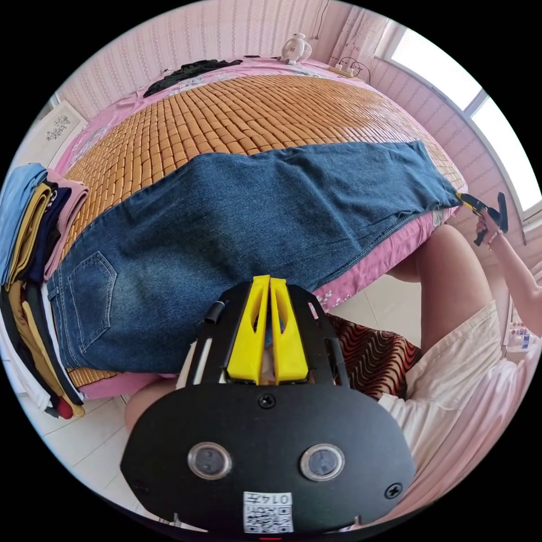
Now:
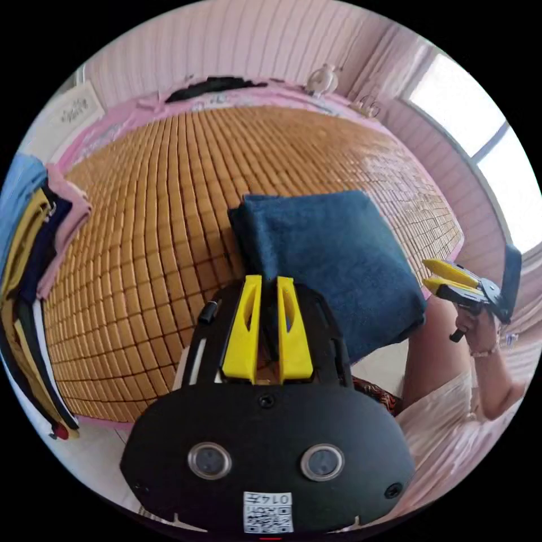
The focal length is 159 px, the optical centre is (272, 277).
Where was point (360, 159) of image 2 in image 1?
[337, 106]
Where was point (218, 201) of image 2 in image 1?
[192, 152]
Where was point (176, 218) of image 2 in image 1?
[157, 172]
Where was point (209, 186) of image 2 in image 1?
[185, 143]
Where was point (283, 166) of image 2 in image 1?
[253, 117]
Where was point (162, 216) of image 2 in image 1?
[146, 174]
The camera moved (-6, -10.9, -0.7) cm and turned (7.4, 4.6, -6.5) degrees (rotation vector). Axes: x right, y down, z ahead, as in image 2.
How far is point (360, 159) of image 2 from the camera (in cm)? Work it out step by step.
Same point in image 1: (337, 106)
Lens distortion: too large to triangulate
Depth: about 46.9 cm
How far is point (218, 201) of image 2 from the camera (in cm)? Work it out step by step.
Same point in image 1: (192, 152)
Lens distortion: too large to triangulate
Depth: about 28.5 cm
